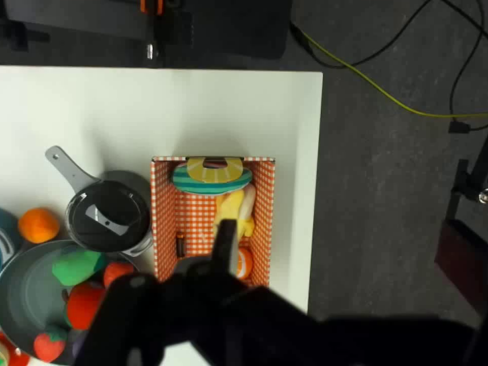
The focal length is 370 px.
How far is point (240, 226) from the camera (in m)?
0.616
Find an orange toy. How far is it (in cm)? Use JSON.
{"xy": [38, 225], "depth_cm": 58.1}
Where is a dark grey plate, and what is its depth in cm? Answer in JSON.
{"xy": [29, 303], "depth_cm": 65.1}
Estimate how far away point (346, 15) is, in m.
1.389
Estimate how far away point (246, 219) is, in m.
0.614
